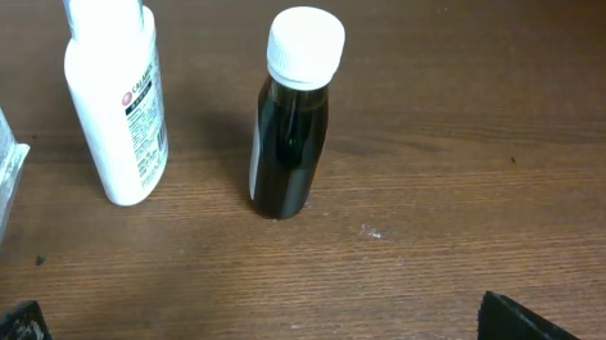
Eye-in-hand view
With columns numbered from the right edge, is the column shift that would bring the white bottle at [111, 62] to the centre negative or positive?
negative
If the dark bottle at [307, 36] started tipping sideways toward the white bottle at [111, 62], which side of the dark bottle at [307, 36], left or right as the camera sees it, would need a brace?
left
